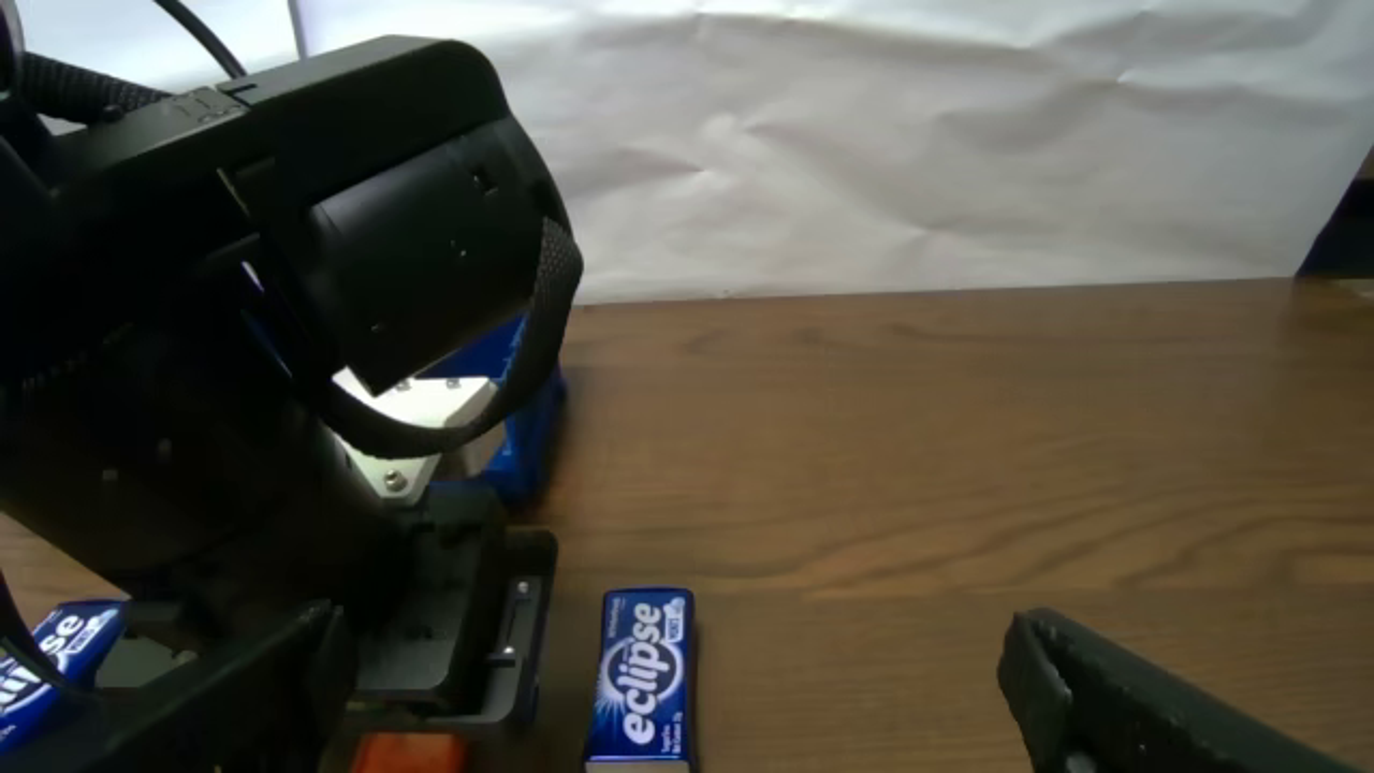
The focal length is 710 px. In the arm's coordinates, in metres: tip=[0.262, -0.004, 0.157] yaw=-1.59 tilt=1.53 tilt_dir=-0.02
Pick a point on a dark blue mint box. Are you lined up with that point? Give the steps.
Dark blue mint box: at (640, 737)
Going straight down, the gripper lands: below the image
Error right in the image ≈ -0.024 m
Error up in the image ≈ 0.078 m
Image right, in the arm's axes = (cos(yaw), sin(yaw)) = (cos(-1.59), sin(-1.59)) = (-0.019, -1.000)
Image up, in the arm's axes = (-sin(yaw), cos(yaw)) = (1.000, -0.019)
Move = error right × image right + error up × image up = -0.024 × (-0.019, -1.000) + 0.078 × (1.000, -0.019) = (0.078, 0.023) m
New position = tip + move = (0.262, -0.004) + (0.078, 0.023) = (0.340, 0.019) m
Distance to move = √(0.078² + 0.023²) = 0.081 m
Lined up (within 0.02 m)? 0.081 ≥ 0.02, so no
